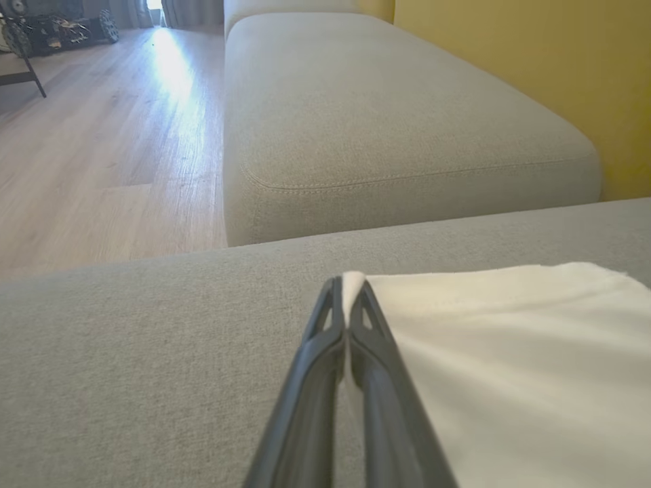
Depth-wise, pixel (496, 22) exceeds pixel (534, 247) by 465 mm.
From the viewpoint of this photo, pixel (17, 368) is 188 mm away.
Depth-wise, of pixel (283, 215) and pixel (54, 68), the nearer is pixel (283, 215).
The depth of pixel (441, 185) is 416 mm.
